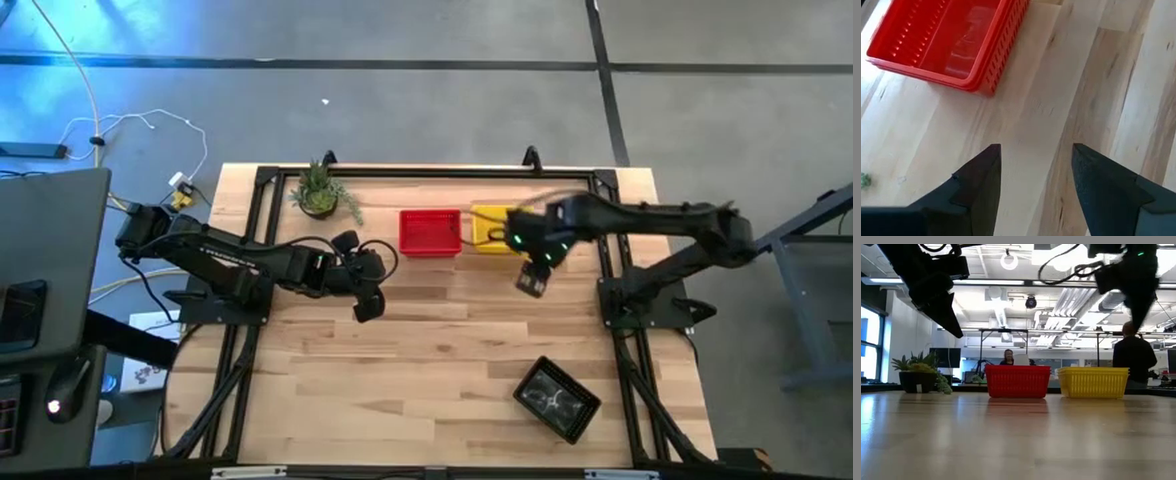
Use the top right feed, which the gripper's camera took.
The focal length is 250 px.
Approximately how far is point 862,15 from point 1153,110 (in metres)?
0.380

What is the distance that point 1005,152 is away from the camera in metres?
0.238

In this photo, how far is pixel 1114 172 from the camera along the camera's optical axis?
7.7 cm

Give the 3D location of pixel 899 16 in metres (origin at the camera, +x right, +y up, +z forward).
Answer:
(-0.115, 0.098, 0.237)

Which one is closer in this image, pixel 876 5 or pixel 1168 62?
pixel 1168 62

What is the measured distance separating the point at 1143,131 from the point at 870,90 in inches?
11.82

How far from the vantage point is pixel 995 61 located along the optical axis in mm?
222

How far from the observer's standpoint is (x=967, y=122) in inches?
10.10

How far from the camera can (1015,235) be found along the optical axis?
216 mm

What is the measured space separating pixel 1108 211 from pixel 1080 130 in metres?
0.158

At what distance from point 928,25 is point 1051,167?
0.198m

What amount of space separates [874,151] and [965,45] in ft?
0.501

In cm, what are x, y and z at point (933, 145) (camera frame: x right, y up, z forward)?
(-8.8, -2.9, 25.8)

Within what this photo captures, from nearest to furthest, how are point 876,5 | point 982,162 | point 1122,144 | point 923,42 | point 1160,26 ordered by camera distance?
point 982,162, point 1122,144, point 1160,26, point 923,42, point 876,5

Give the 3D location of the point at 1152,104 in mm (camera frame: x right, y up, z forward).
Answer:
(118, 12, 220)

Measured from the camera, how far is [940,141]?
0.257 metres

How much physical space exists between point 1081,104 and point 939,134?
14.6 cm

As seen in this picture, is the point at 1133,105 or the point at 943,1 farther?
the point at 943,1

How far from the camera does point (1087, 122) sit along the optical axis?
0.229 m

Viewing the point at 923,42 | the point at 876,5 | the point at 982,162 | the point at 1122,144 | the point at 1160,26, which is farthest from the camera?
the point at 876,5

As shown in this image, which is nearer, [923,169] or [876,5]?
[923,169]

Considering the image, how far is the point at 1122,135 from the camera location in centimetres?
21.9

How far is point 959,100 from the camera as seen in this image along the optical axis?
0.874 ft
